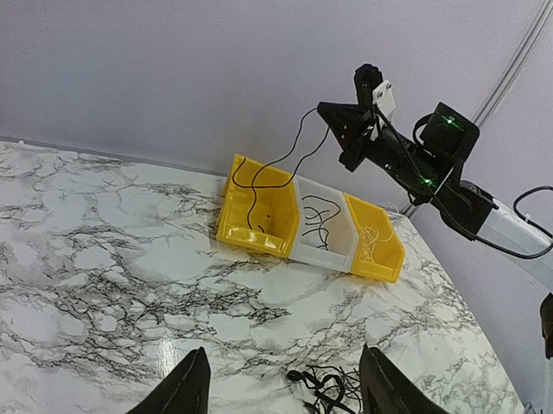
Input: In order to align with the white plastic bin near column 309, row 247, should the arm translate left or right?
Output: Right
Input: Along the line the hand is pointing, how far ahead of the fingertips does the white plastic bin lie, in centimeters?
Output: Approximately 34.9 cm
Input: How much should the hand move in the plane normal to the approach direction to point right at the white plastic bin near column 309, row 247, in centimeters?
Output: Right 4.4 cm, down 16.5 cm
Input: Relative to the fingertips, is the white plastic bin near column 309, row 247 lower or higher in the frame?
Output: Higher
